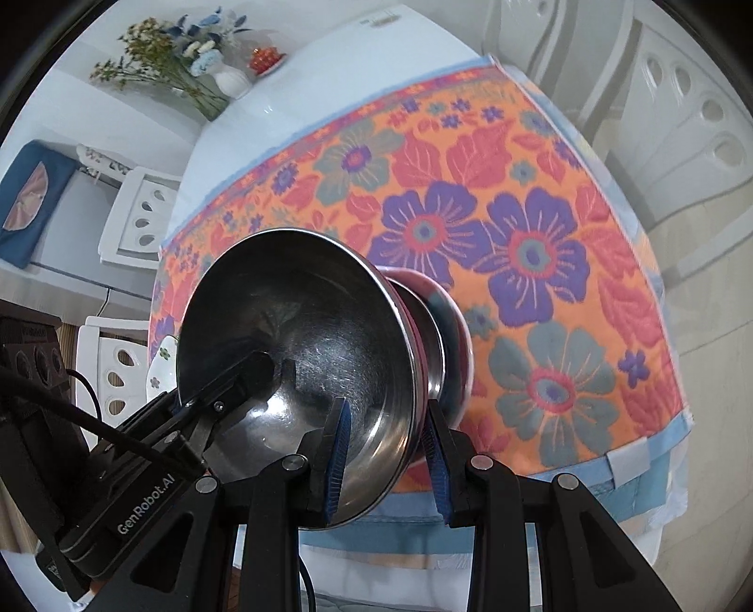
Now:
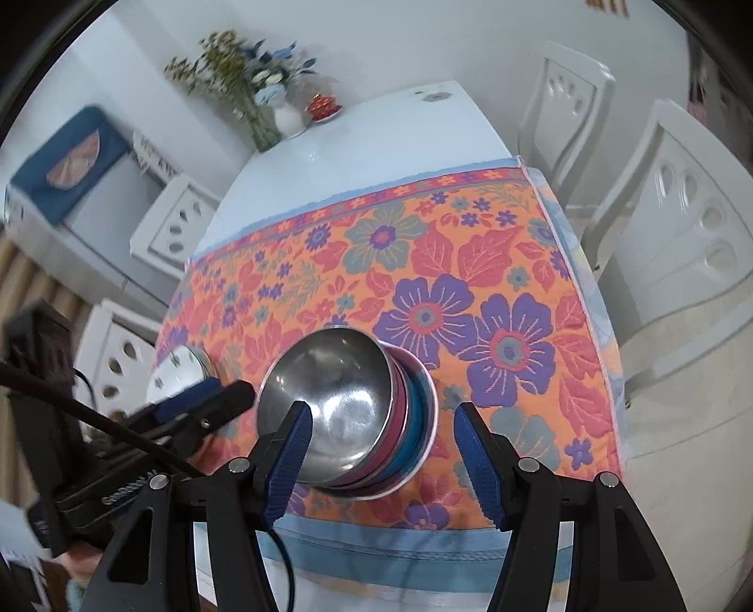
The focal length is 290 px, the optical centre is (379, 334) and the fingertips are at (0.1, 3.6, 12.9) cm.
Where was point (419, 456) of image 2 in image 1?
[461, 398]
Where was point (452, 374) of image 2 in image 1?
[471, 292]
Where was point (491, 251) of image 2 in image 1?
[484, 149]
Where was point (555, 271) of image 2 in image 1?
[563, 161]
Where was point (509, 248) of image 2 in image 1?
[505, 143]
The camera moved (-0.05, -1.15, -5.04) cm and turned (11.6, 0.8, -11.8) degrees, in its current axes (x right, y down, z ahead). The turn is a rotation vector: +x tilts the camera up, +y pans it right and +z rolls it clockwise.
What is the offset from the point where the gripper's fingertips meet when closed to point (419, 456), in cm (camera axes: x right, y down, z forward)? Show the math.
Match in image 1: (461, 398)
Lens distortion: too large to triangulate
Estimated depth: about 18.2 cm
Right of the camera: about 2.7 cm
Down from the camera: about 8.3 cm
From the fingertips = (right, down, depth) - fingertips = (2.7, 8.3, 18.2) - (0.1, 3.6, 12.9) = (2.6, 4.7, 5.3) cm
Would the fingertips close on that exact spot? no
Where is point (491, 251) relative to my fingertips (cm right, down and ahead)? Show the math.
Match in image 1: (484, 149)
Lens distortion: too large to triangulate
Estimated depth: about 31.3 cm
Right of the camera: about 13.2 cm
Down from the camera: about -9.7 cm
From the fingertips = (right, down, depth) - fingertips = (13.2, -9.7, 31.3) - (0.1, 3.6, 12.9) = (13.1, -13.3, 18.4) cm
Would the fingertips close on that exact spot? no
